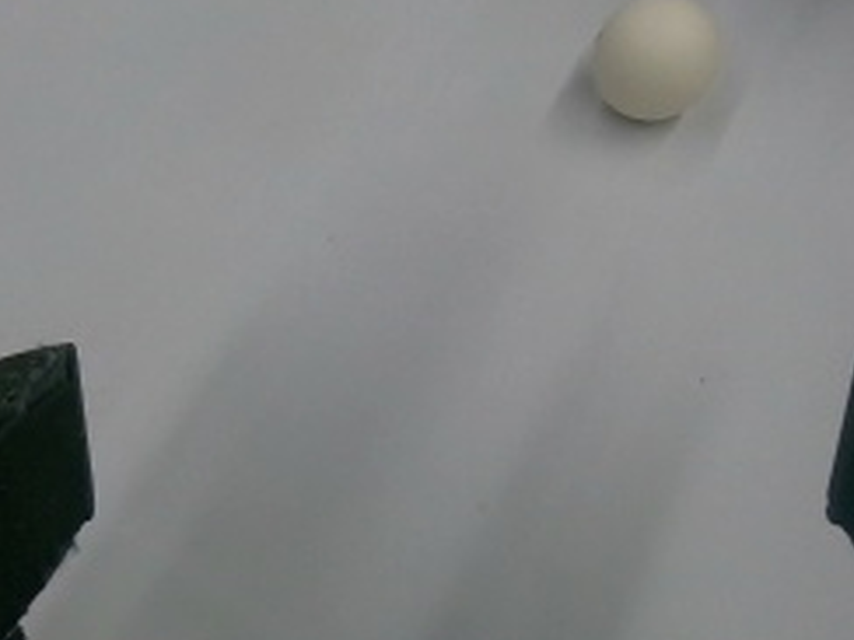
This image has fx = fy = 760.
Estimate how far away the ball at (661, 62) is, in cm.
24.1
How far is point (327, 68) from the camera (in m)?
0.311
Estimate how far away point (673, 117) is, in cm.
26.9
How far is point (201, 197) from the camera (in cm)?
28.9
